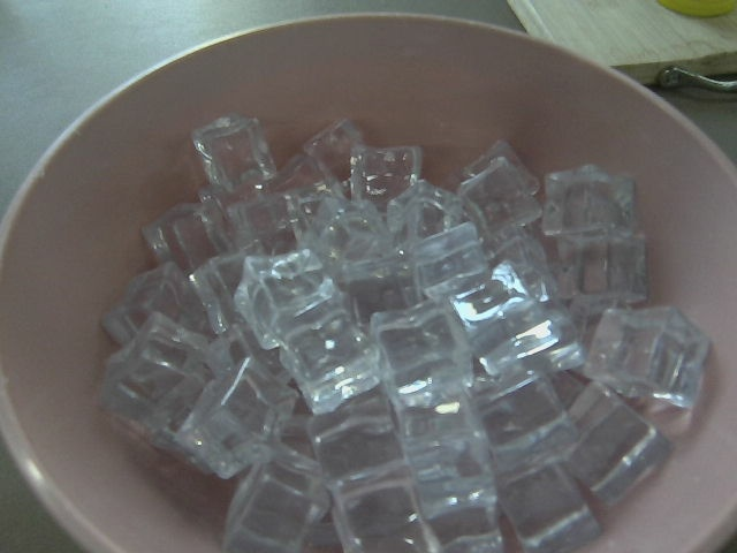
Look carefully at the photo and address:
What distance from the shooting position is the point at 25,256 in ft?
0.536

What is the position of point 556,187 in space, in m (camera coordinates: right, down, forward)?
(0.072, -0.035, 0.205)

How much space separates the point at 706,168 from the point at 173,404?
0.191m

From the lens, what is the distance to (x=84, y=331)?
0.180 meters

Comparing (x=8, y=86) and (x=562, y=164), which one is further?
(x=8, y=86)

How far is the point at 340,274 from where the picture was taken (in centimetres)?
18.2

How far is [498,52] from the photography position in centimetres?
20.4

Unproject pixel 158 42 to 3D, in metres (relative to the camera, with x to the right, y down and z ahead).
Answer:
(-0.145, -0.163, 0.368)

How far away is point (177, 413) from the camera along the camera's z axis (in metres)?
0.171

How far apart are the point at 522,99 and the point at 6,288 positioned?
0.190 metres

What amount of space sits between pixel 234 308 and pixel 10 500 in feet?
0.350

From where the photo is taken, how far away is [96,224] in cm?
19.0

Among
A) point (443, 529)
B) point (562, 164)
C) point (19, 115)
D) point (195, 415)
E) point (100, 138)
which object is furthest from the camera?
point (19, 115)

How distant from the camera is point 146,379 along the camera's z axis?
6.89 inches

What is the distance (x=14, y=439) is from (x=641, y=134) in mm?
214

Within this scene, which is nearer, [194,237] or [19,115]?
[194,237]

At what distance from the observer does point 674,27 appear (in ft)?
1.157

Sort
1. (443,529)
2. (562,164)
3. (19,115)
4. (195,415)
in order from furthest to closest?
(19,115), (562,164), (195,415), (443,529)

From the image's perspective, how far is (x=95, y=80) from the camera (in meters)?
0.340

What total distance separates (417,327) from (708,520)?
0.085 meters

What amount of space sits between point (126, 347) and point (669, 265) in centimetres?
19.1

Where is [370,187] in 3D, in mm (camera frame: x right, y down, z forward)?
(0, -37, 217)

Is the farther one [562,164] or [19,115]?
[19,115]
